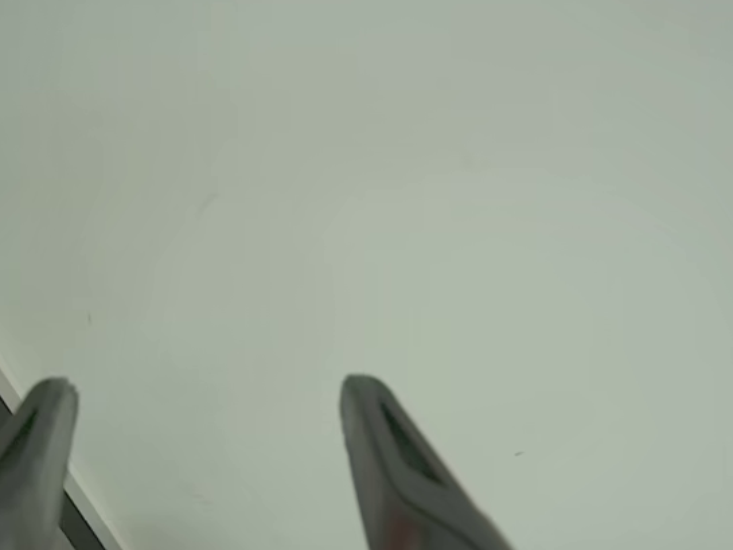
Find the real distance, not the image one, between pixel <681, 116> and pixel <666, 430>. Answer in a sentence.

In the real scene, pixel <681, 116> and pixel <666, 430> are separated by 359 mm, point to point.

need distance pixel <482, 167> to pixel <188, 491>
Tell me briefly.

The estimated distance from pixel <188, 491> to pixel <482, 167> is 520 mm.

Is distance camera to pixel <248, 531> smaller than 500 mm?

nope

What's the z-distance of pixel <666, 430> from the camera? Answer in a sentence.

From the viewpoint of this photo, pixel <666, 430> is 830 mm away.

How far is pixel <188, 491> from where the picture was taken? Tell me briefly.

By my estimate, pixel <188, 491> is 809 mm from the camera.

